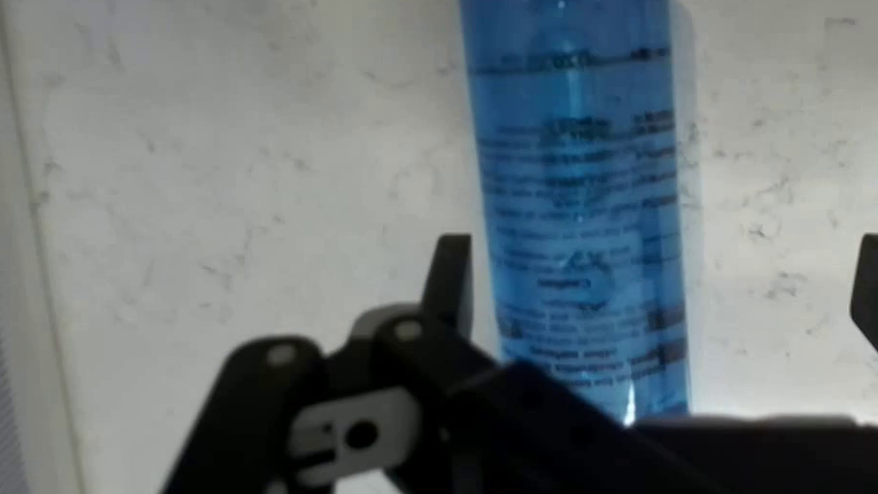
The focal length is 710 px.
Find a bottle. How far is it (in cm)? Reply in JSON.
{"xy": [563, 16], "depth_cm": 14.1}
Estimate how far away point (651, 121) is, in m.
0.149
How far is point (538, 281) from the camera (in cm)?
15.1
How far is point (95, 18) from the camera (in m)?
0.198
